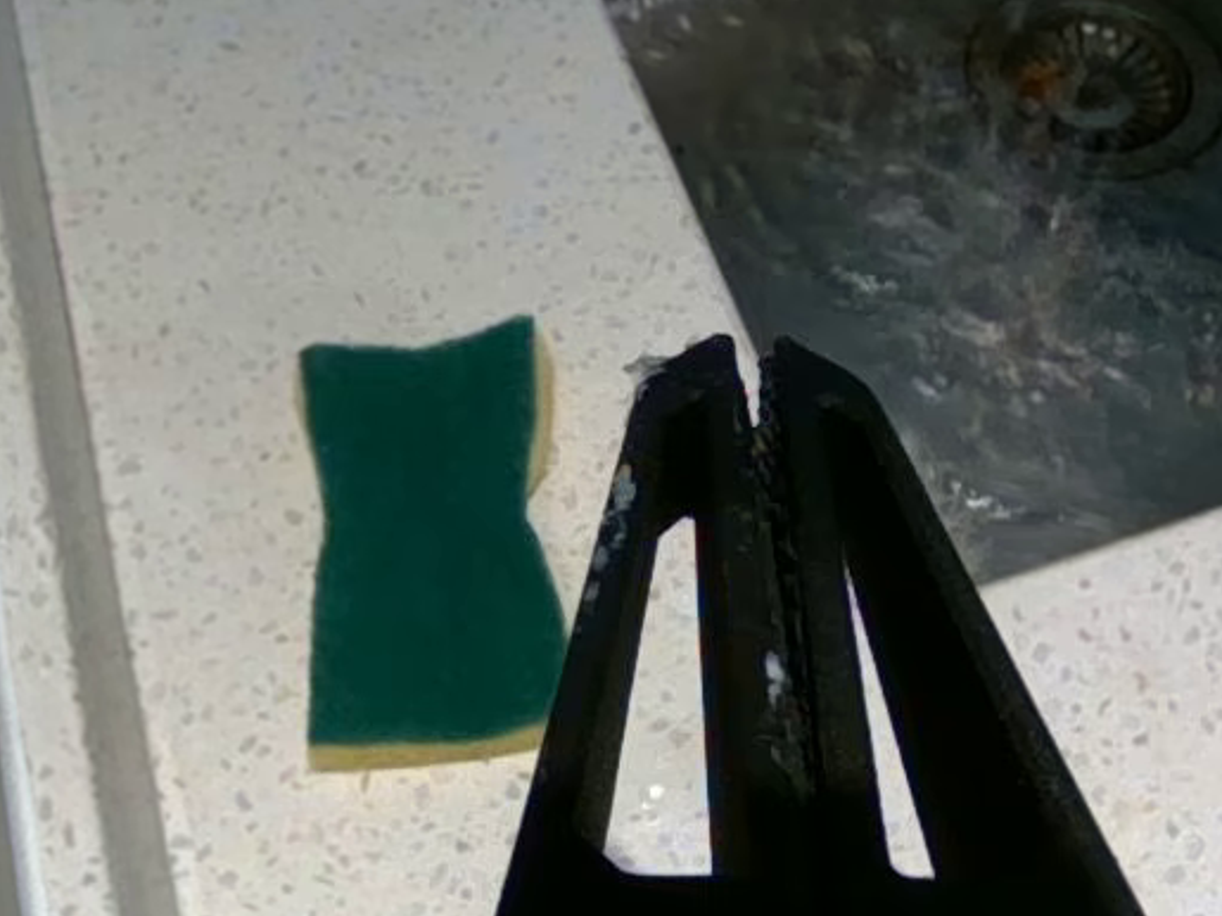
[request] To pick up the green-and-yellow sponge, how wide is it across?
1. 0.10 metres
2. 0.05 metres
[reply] 2
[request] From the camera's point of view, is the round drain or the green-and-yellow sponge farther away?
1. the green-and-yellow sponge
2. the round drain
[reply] 2
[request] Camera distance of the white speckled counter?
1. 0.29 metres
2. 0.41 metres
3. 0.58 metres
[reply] 2
